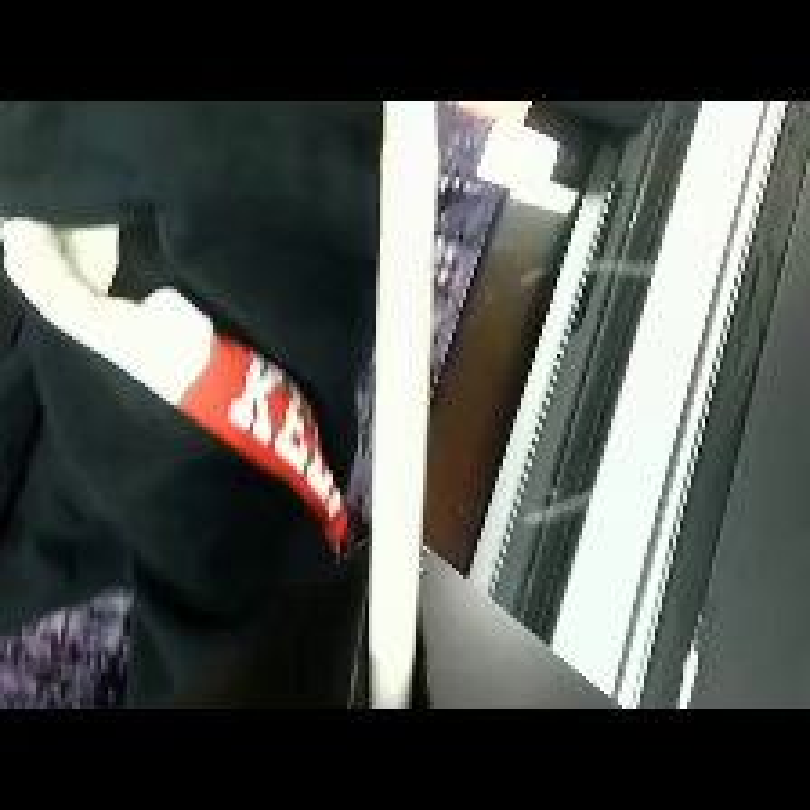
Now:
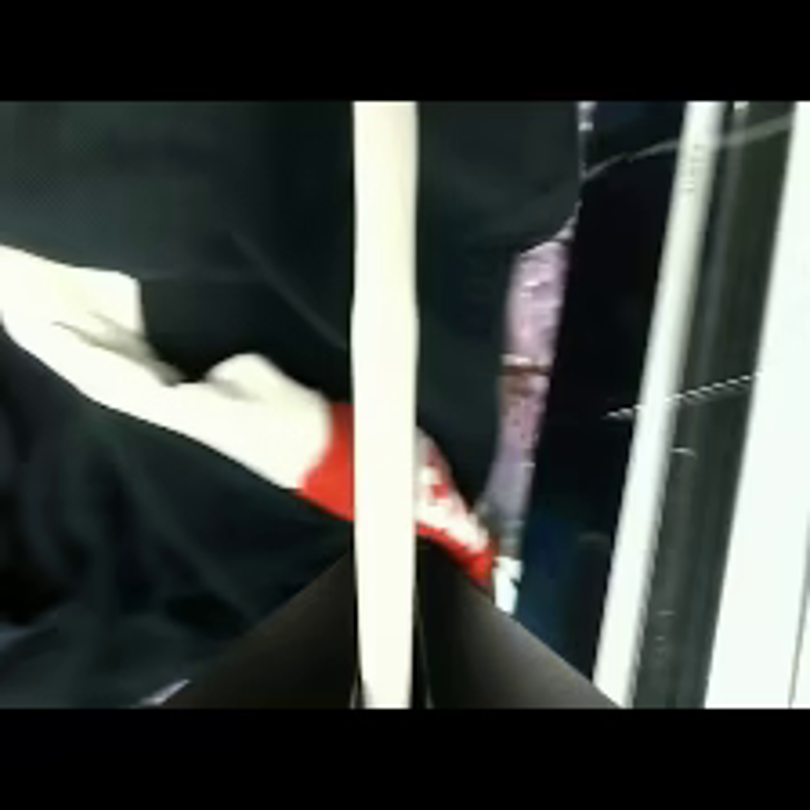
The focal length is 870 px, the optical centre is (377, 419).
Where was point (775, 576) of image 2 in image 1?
[607, 596]
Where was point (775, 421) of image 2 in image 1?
[620, 460]
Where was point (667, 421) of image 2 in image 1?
[529, 453]
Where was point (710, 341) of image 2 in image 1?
[573, 389]
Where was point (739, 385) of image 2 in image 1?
[593, 428]
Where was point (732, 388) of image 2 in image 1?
[587, 430]
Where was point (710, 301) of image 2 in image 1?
[576, 356]
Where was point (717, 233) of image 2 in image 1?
[587, 299]
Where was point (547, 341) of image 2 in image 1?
[432, 371]
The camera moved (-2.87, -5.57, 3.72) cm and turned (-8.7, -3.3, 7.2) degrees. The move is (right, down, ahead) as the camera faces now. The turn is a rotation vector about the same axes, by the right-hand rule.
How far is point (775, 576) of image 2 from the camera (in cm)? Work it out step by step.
Same point in image 1: (607, 596)
Lens distortion: small
With the camera's turn undone = (607, 596) rotated by (8.7, 3.3, -7.2) degrees = (669, 431)
Parallax in y = 431 − 576 = -145 px
Pixels from centre = 431 − 419 = 12 px
Depth = (focal length × move down − pixels from centre × move ahead) ÷ parallax = (870 × (-5.57) − 12 × 3.72) ÷ (-145) = (-4845.9 − 44.64) ÷ (-145) = -4890.54 ÷ (-145) = 33.7 cm
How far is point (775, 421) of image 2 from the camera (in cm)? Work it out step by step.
Same point in image 1: (620, 460)
Lens distortion: small
With the camera's turn undone = (620, 460) rotated by (8.7, 3.3, -7.2) degrees = (672, 292)
Parallax in y = 292 − 421 = -129 px
Pixels from centre = 292 − 419 = -127 px
Depth = (focal length × move down − pixels from centre × move ahead) ÷ parallax = (870 × (-5.57) − (-127) × 3.72) ÷ (-129) = (-4845.9 − (-472.44)) ÷ (-129) = -4373.46 ÷ (-129) = 33.9 cm
